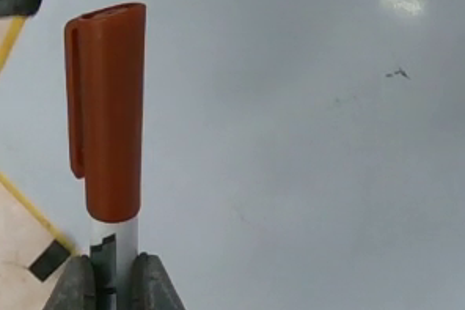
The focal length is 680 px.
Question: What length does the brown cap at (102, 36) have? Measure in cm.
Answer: 4

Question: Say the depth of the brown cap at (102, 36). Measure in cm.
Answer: 11

